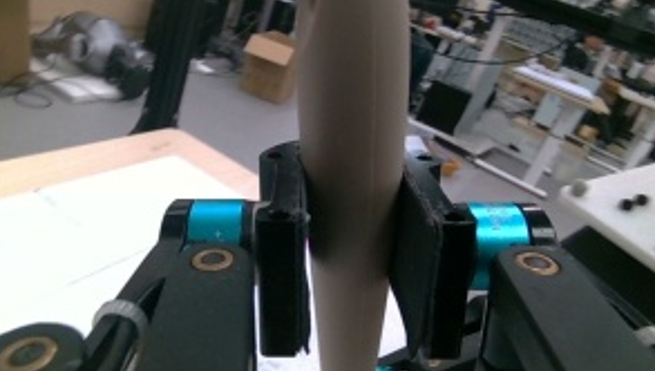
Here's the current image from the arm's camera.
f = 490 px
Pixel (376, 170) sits 88 mm from the camera.
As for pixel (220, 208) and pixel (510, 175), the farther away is pixel (510, 175).
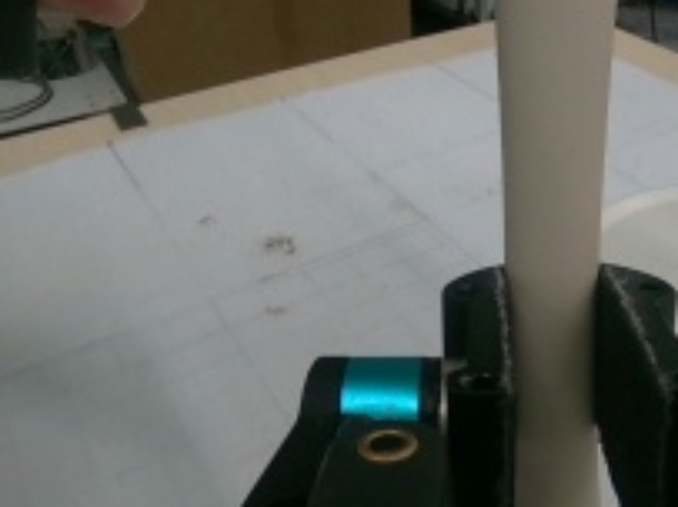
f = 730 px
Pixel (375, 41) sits 2020 mm from the camera.
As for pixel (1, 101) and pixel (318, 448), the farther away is pixel (1, 101).
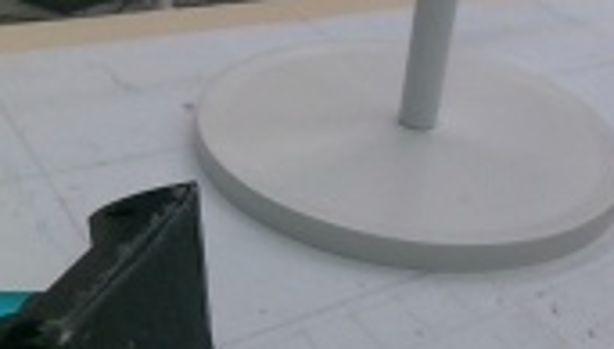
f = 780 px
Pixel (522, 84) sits 431 mm from the camera.
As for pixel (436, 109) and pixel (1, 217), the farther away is pixel (436, 109).
